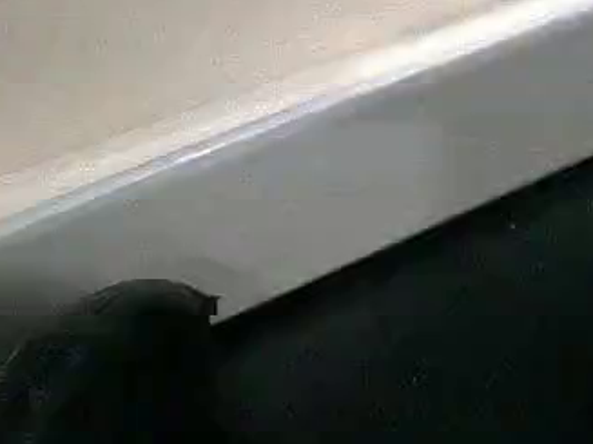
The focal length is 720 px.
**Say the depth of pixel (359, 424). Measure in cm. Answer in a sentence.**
It's 11.4 centimeters away.

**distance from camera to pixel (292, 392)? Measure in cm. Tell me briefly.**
11.7 centimeters from the camera.

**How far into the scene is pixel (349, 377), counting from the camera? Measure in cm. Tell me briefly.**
11.8 centimeters.

